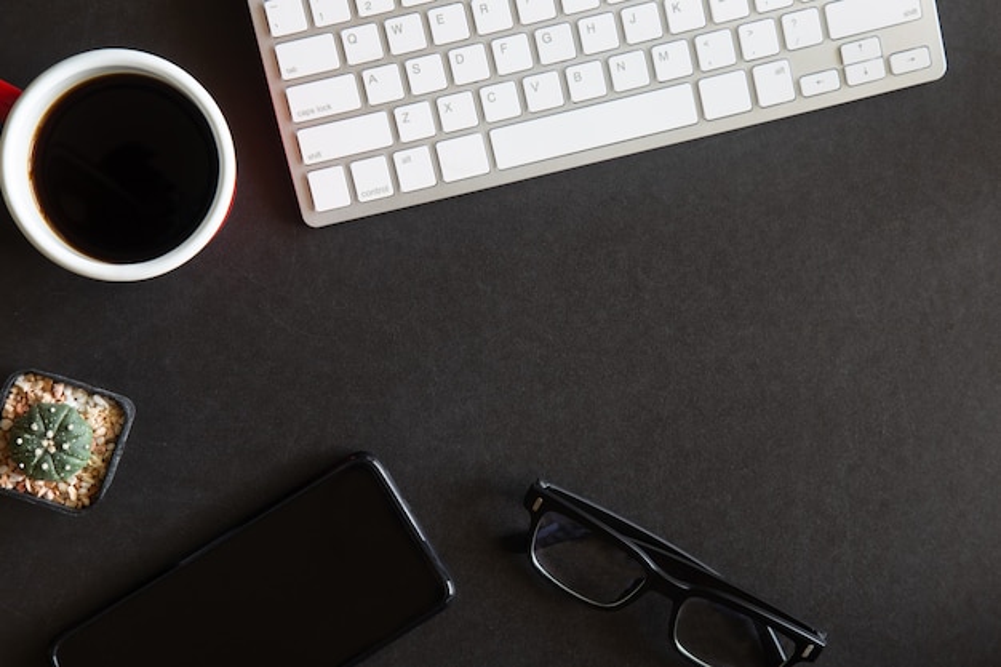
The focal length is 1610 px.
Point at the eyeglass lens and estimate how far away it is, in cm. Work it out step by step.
Position in the image: (584, 560)
Opposite edges: (536, 531), (635, 589)
Apparent size = √((635 − 536)² + (589 − 531)²) = 115 px
Actual size ≈ 5.2 cm
Distance from the camera = focal length × actual size ÷ apparent size = 1610 × 5.2 ÷ 115 = 72.8 cm
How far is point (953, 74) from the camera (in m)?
0.715
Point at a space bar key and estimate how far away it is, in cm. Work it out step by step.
Position in the image: (594, 127)
Opposite edges: (494, 151), (694, 103)
Apparent size = √((694 − 494)² + (151 − 103)²) = 206 px
Actual size ≈ 8.8 cm
Distance from the camera = focal length × actual size ÷ apparent size = 1610 × 8.8 ÷ 206 = 68.8 cm
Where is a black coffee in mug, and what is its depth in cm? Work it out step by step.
Position in the image: (125, 168)
Opposite edges: (112, 74), (136, 261)
Apparent size = √((136 − 112)² + (261 − 74)²) = 189 px
Actual size ≈ 7.8 cm
Distance from the camera = focal length × actual size ÷ apparent size = 1610 × 7.8 ÷ 189 = 66.4 cm
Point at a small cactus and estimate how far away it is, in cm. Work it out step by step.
Position in the image: (51, 442)
Opposite edges: (11, 447), (93, 435)
Apparent size = √((93 − 11)² + (447 − 435)²) = 83 px
Actual size ≈ 3.4 cm
Distance from the camera = focal length × actual size ÷ apparent size = 1610 × 3.4 ÷ 83 = 66.0 cm
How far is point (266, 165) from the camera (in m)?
0.699
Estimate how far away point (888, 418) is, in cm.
72.4
